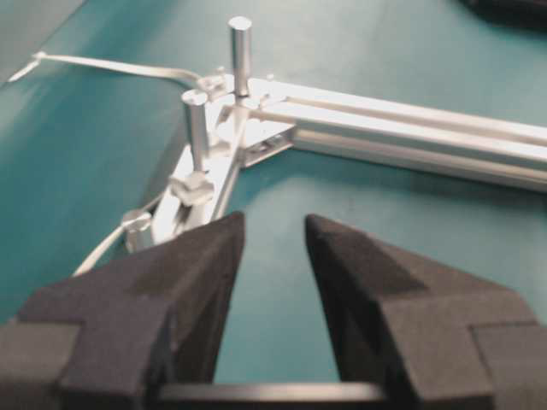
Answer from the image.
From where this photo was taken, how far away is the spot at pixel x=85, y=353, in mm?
The spot at pixel x=85, y=353 sits about 71mm away.
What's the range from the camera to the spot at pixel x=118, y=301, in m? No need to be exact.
Its depth is about 0.08m.
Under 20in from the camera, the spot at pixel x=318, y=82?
yes
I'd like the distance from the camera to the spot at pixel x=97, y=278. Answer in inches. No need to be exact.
It's 4in away.
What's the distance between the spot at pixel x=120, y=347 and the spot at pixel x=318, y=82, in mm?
364mm
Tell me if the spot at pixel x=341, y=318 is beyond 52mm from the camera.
yes
